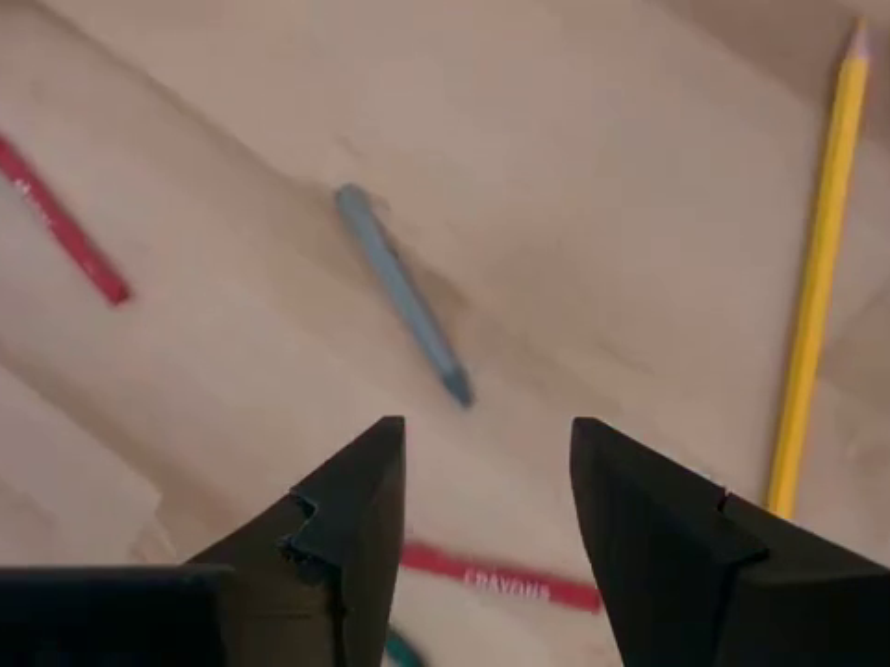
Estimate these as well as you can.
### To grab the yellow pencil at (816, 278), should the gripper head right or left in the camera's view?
right

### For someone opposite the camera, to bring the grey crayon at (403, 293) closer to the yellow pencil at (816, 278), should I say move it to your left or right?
left

